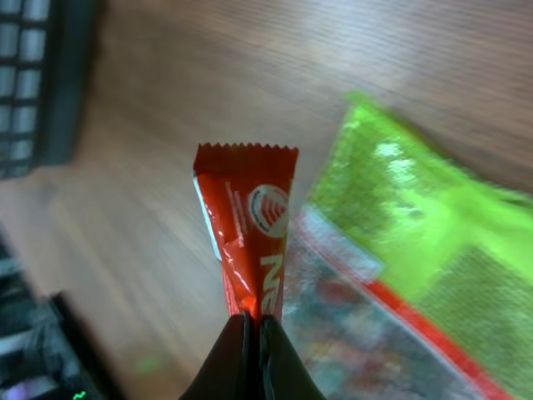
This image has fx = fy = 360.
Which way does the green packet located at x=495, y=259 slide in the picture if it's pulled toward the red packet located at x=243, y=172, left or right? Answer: Left
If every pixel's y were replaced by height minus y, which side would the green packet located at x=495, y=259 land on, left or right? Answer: Right
